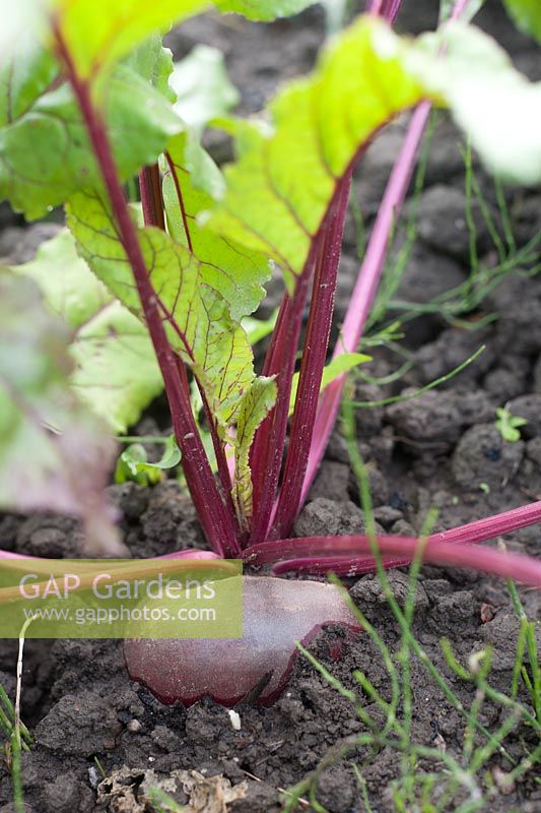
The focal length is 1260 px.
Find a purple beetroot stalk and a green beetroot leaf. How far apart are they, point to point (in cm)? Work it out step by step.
Purple beetroot stalk: pixel (152, 316), depth ≈ 37.2 cm
Green beetroot leaf: pixel (313, 144), depth ≈ 34.8 cm
Difference in the image plane ≈ 6.5 cm
Depth difference = 37.2 - 34.8 = 2.4 cm
Straight-line distance = sqrt(difference in the image plane^2 + depth difference^2) = sqrt(6.5^2 + 2.4^2) = 6.9 cm
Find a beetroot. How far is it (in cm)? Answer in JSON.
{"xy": [246, 653], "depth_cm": 41.4}
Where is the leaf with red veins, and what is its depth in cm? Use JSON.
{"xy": [176, 303], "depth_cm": 39.6}
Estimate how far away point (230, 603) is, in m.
0.419
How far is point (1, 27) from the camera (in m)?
0.291
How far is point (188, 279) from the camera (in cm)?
39.2
